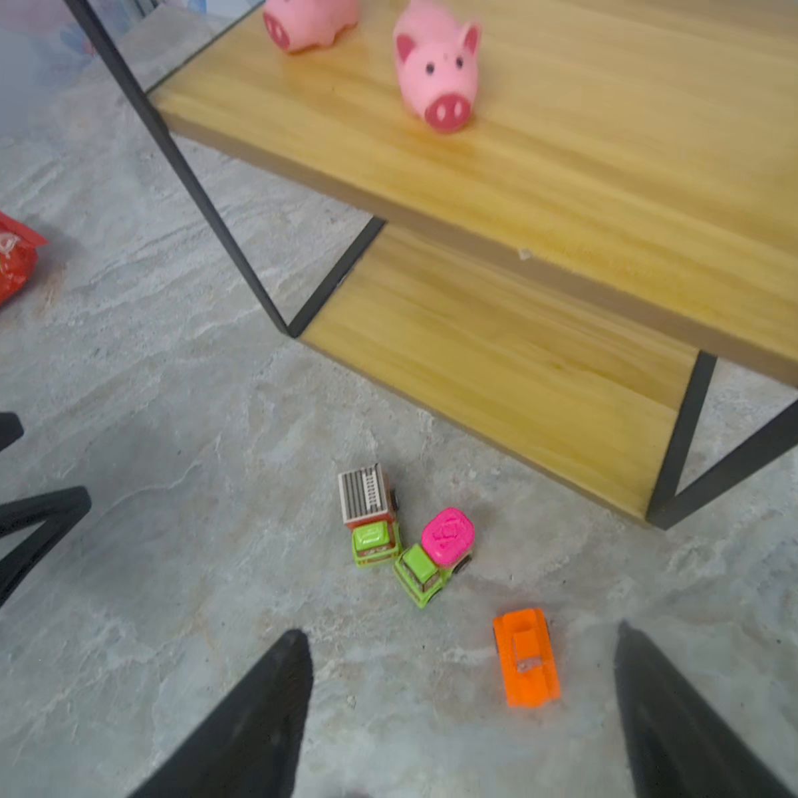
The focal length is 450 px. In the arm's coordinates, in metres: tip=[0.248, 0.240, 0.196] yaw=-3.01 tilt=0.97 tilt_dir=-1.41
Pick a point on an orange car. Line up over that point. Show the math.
Orange car: pixel (526, 666)
Where the gripper would land: (470, 658)
Offset right in the picture: about 0.029 m
Offset up in the picture: about -0.004 m
Picture right, in the arm's axes = (cos(yaw), sin(yaw)) = (cos(-3.01), sin(-3.01)) = (-0.991, -0.131)
Picture up, in the arm's axes = (-sin(yaw), cos(yaw)) = (0.131, -0.991)
Move = offset right * picture right + offset up * picture up = 0.029 * (-0.991, -0.131) + (-0.004) * (0.131, -0.991) = (-0.029, 0.000) m
Goal = tip + move = (0.248, 0.240) + (-0.029, 0.000) = (0.219, 0.240) m
Length of the move = sqrt((-0.029)^2 + 0.000^2) = 0.029 m
Lined up to begin with (within 0.02 m)? 0.029 >= 0.02, so no
